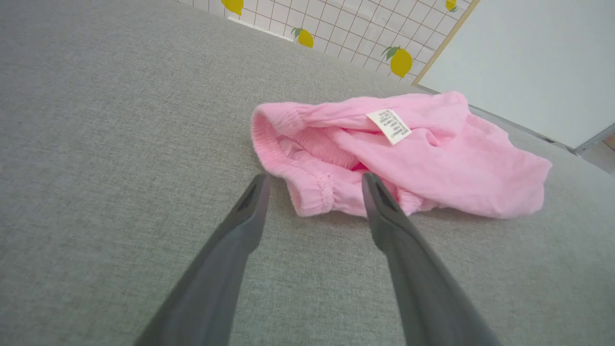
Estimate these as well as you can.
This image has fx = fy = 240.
> Assess if the bunched waistband @ [269, 143] is at a larger distance from the camera than the spot at [562, 129].
no
> Identify whichever of the spot at [252, 145] and the spot at [564, 80] lies farther from the camera.
spot at [564, 80]
> Work out which of the spot at [318, 68] and the spot at [461, 170] is closer to the camera.
spot at [461, 170]
> So how far away from us is the spot at [507, 281] in this picture (inches)? Just the number.
6.9
